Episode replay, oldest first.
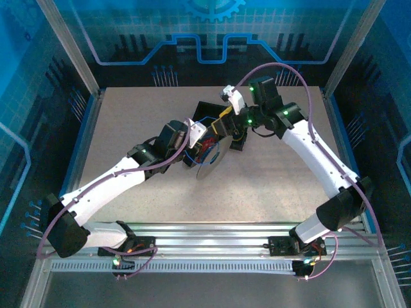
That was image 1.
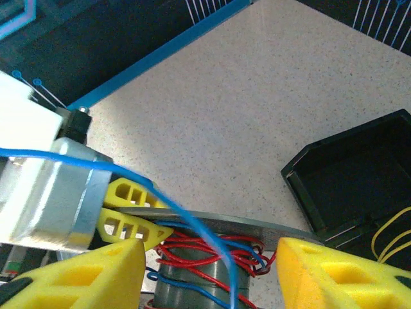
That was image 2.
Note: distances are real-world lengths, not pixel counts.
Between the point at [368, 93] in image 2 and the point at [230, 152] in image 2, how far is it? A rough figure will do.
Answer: approximately 273 millimeters
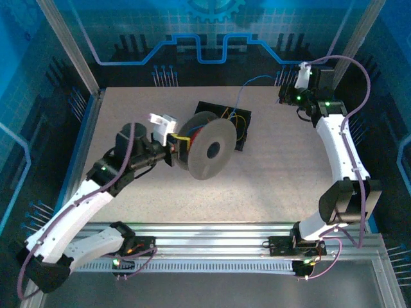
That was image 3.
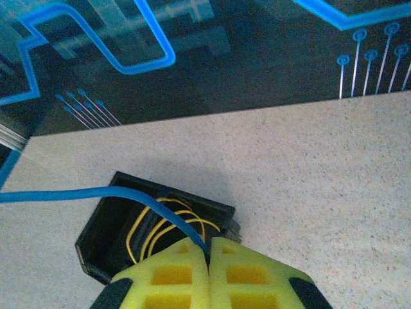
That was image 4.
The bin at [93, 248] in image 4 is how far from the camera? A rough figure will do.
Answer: approximately 435 millimeters
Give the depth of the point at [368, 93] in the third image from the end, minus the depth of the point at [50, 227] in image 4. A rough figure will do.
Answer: -112 millimeters
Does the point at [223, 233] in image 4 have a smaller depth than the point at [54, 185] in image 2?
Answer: no
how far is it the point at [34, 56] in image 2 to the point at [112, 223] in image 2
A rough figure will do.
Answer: approximately 594 millimeters
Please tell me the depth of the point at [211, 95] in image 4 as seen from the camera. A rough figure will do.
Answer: approximately 500 millimeters
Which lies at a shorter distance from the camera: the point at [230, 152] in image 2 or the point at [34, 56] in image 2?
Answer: the point at [230, 152] in image 2
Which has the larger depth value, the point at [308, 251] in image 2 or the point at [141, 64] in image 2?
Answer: the point at [141, 64] in image 2
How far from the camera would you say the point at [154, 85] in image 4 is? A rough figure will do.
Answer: approximately 501 millimeters
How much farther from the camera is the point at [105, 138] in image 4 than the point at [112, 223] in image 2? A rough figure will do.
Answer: 482 millimeters
